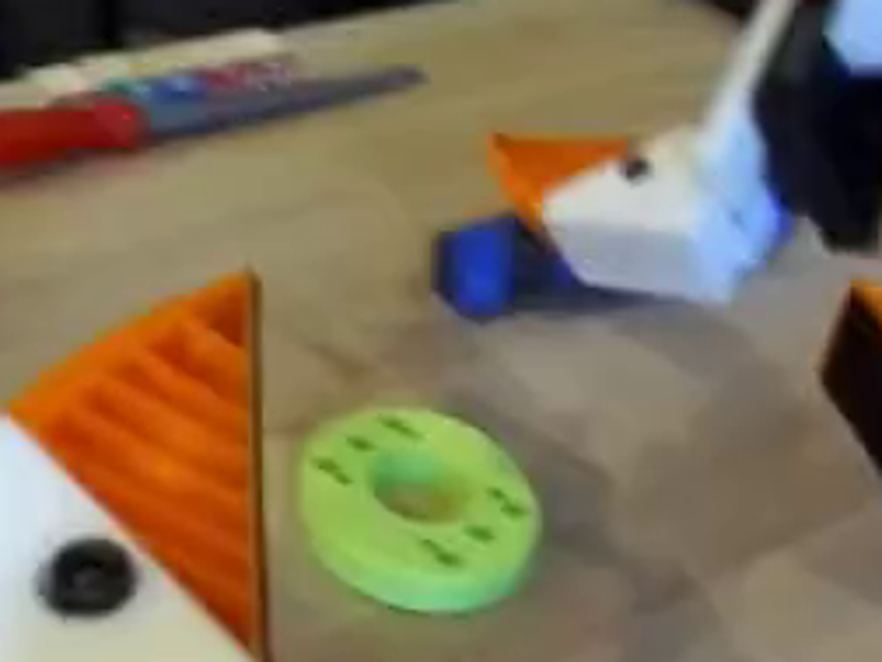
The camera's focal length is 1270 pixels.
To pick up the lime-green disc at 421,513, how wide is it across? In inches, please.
3.3 in.
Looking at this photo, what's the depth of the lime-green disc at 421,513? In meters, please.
0.440 m.
